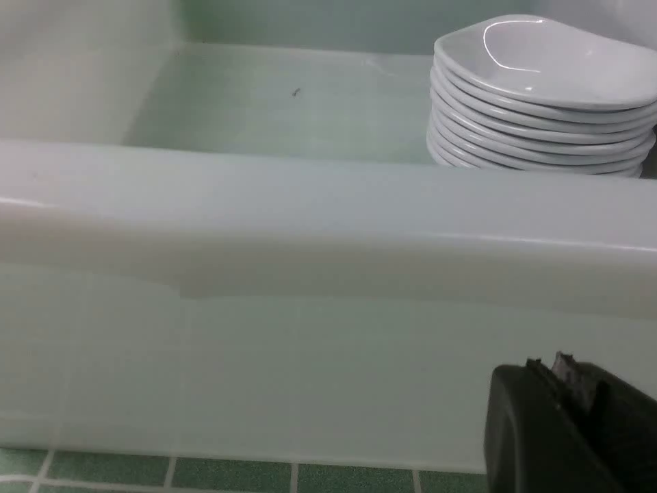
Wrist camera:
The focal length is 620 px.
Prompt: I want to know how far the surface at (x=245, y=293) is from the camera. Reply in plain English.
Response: Approximately 5.6 in.

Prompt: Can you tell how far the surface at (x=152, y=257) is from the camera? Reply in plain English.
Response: It's 5.4 in away.

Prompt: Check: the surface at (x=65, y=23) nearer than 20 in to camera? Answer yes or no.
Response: yes

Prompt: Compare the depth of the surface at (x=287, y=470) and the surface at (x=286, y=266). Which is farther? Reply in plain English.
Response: Farther: the surface at (x=287, y=470)

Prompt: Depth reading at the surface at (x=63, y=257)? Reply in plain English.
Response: I'd estimate 5.4 in.

